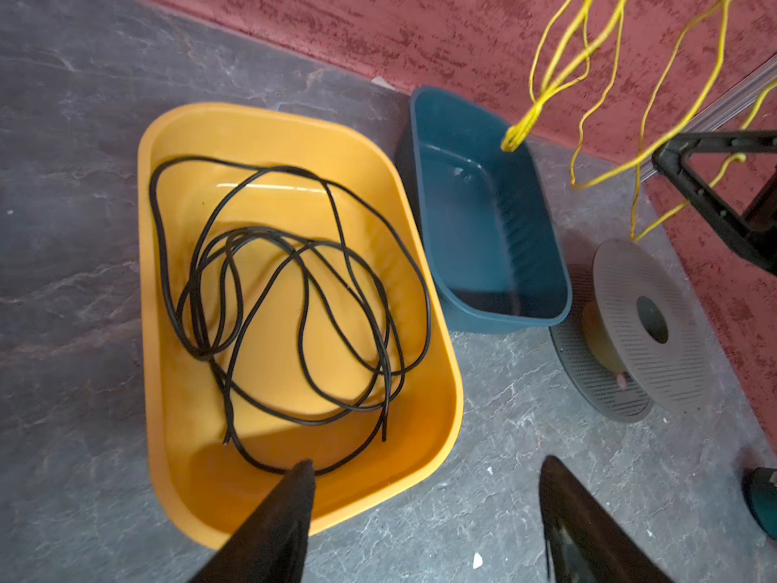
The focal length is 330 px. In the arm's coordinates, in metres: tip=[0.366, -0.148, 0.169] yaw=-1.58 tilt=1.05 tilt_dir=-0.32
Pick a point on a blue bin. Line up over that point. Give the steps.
Blue bin: at (494, 253)
Spot straight below the gripper: (310, 483)
Offset right in the image ≈ 0.172 m
Offset up in the image ≈ 0.221 m
Image right, in the arm's axes = (cos(yaw), sin(yaw)) = (cos(-1.58), sin(-1.58)) = (-0.009, -1.000)
Image up, in the arm's axes = (-sin(yaw), cos(yaw)) = (1.000, -0.009)
Move = offset right · image right + offset up · image up = 0.172 · (-0.009, -1.000) + 0.221 · (1.000, -0.009) = (0.219, -0.174) m
New position = tip + move = (0.366, -0.148) + (0.219, -0.174) = (0.585, -0.322) m
Distance to move = √(0.219² + (-0.174)²) = 0.280 m
Already lined up (within 0.02 m)? 0.280 ≥ 0.02, so no
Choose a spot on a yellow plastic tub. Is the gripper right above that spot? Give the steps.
Yellow plastic tub: at (209, 487)
Spot straight below the gripper: (310, 483)
Offset right in the image ≈ -0.057 m
Offset up in the image ≈ -0.002 m
Image right, in the arm's axes = (cos(yaw), sin(yaw)) = (cos(-1.58), sin(-1.58)) = (-0.009, -1.000)
Image up, in the arm's axes = (-sin(yaw), cos(yaw)) = (1.000, -0.009)
Move = offset right · image right + offset up · image up = -0.057 · (-0.009, -1.000) + (-0.002) · (1.000, -0.009) = (-0.001, 0.057) m
New position = tip + move = (0.366, -0.148) + (-0.001, 0.057) = (0.365, -0.091) m
Distance to move = √((-0.001)² + 0.057²) = 0.057 m
Lined up (within 0.02 m)? 0.057 ≥ 0.02, so no
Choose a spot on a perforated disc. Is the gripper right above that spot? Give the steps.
Perforated disc: at (668, 367)
Spot straight below the gripper: (310, 483)
Offset right in the image ≈ 0.345 m
Offset up in the image ≈ 0.100 m
Image right, in the arm's axes = (cos(yaw), sin(yaw)) = (cos(-1.58), sin(-1.58)) = (-0.009, -1.000)
Image up, in the arm's axes = (-sin(yaw), cos(yaw)) = (1.000, -0.009)
Move = offset right · image right + offset up · image up = 0.345 · (-0.009, -1.000) + 0.100 · (1.000, -0.009) = (0.097, -0.346) m
New position = tip + move = (0.366, -0.148) + (0.097, -0.346) = (0.463, -0.494) m
Distance to move = √(0.097² + (-0.346)²) = 0.359 m
Lined up (within 0.02 m)? 0.359 ≥ 0.02, so no
